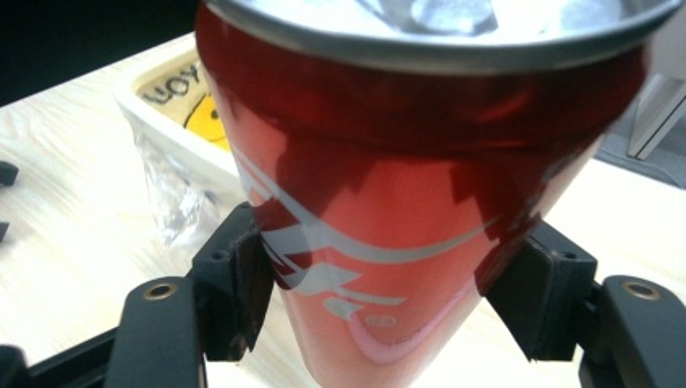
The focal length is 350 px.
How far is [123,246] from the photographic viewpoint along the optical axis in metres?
0.305

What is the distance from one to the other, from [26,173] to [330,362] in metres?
0.427

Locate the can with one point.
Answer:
(405, 201)

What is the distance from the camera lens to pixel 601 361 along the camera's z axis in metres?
0.064

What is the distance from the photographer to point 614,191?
14.15 inches

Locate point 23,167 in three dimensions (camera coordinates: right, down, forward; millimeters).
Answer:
(-337, -28, 370)

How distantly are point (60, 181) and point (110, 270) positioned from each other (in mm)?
139

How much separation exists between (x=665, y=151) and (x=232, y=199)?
70.05 inches

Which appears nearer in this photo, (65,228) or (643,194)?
(65,228)

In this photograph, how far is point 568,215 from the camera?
335 millimetres

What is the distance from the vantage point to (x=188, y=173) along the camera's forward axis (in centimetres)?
19.6

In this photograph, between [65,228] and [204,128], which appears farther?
[65,228]

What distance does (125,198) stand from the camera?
0.343 m

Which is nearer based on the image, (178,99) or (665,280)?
(178,99)

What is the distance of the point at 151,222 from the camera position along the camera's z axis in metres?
0.324

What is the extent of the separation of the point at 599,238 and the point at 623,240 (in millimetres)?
22

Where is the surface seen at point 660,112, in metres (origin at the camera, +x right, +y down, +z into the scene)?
(1.119, -0.286, 1.227)

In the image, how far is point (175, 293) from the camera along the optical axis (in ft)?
0.209
